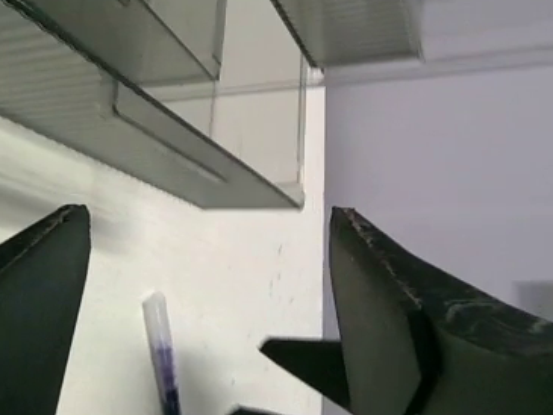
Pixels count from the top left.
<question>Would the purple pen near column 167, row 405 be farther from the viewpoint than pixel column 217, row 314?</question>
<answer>No</answer>
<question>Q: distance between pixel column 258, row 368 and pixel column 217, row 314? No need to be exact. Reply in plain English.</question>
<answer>Approximately 4 in.</answer>
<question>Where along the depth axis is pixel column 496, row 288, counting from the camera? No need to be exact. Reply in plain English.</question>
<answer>28 in from the camera.</answer>
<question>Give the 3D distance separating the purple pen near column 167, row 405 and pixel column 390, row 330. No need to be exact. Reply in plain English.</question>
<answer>Best guess: 11 in.</answer>
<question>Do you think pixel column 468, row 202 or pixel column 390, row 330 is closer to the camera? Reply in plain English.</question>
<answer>The closer one is pixel column 390, row 330.</answer>
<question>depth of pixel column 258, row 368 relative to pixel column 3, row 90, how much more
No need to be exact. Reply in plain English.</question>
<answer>The gap is 15 in.</answer>
